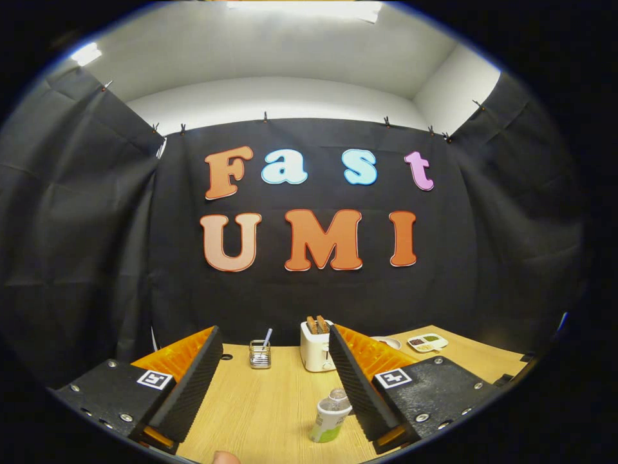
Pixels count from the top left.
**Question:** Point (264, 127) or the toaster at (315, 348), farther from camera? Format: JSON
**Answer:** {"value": "point (264, 127)"}

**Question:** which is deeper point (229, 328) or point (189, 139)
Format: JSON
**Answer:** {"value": "point (189, 139)"}

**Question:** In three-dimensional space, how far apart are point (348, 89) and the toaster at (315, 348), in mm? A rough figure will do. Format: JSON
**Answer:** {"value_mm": 2114}

